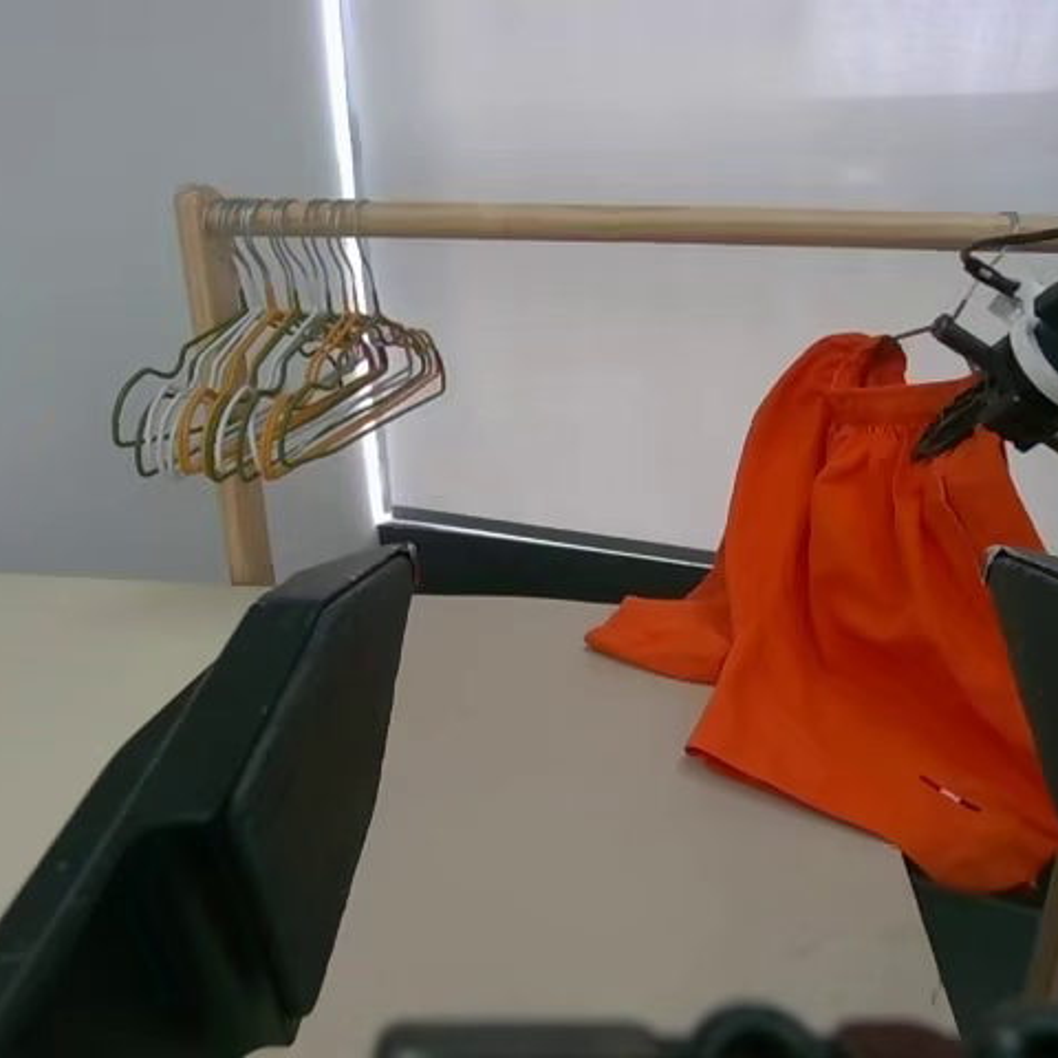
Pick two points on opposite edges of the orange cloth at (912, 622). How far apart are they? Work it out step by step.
Actual span ≈ 23.8 cm
Edge pixels: (785, 793), (1012, 490)
Apparent span = √((1012 - 785)² + (793 - 490)²) = 379 px
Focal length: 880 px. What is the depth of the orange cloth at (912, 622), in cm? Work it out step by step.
Depth = focal length × actual span / apparent span = 880 × 23.8 / 379 = 55.3 cm
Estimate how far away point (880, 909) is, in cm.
41.6
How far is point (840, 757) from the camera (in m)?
0.525
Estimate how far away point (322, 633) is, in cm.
7.6
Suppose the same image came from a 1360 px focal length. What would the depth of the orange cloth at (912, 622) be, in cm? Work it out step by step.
Depth = focal length × actual span / apparent span = 1360 × 23.8 / 379 = 85.4 cm
